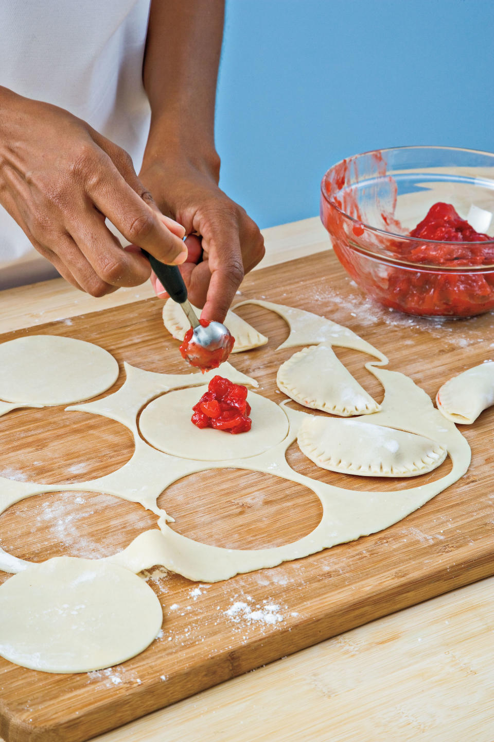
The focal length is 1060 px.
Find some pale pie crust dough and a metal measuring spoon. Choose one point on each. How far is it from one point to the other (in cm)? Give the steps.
Pale pie crust dough: pixel (209, 441), depth ~ 71.2 cm
Metal measuring spoon: pixel (200, 333), depth ~ 72.0 cm
Gap in the image plane ~ 7.3 cm
Depth gap = 72.0 - 71.2 = 0.8 cm
Distance = sqrt(gap in the image plane**2 + depth gap**2) = sqrt(7.3**2 + 0.8**2) = 7.3 cm
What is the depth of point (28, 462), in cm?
70.2
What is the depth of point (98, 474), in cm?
69.3
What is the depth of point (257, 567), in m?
0.621
